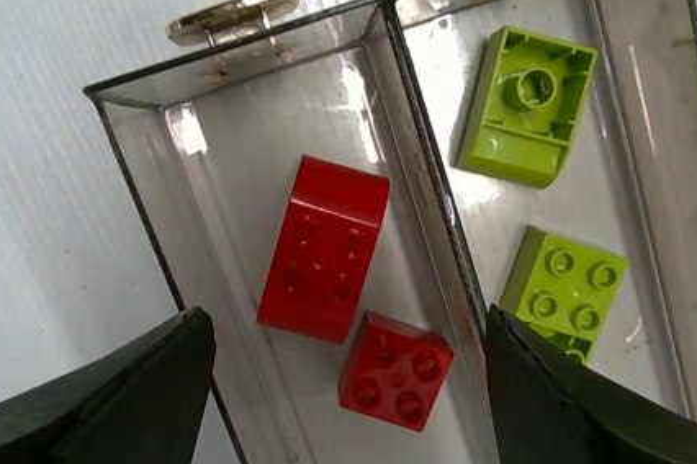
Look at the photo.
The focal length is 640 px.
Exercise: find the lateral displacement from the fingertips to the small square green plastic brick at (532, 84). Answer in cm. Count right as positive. 5.8
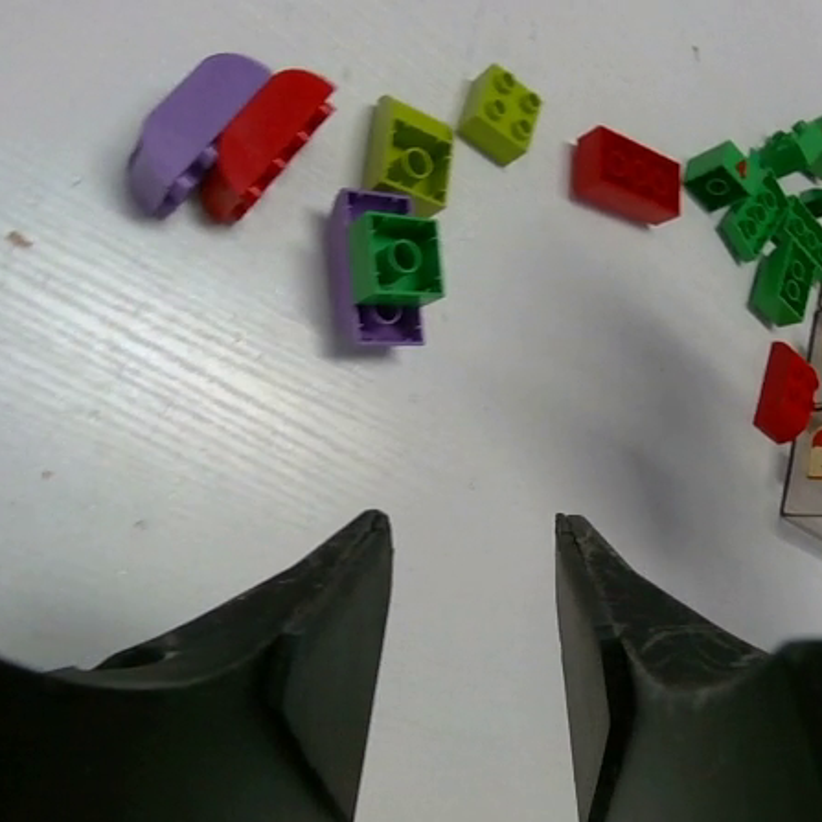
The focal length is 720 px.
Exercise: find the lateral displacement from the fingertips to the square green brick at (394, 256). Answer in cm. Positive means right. -3.7
